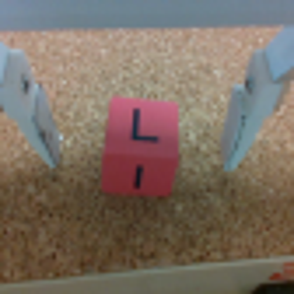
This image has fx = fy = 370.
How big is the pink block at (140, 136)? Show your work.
Actual size ~ 4.7 cm
Edge pixels: (140, 99), (140, 194)
Apparent size = 194 - 99 = 95 px
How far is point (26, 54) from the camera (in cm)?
24.9
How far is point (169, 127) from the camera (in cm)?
17.4
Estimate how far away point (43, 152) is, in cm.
19.3
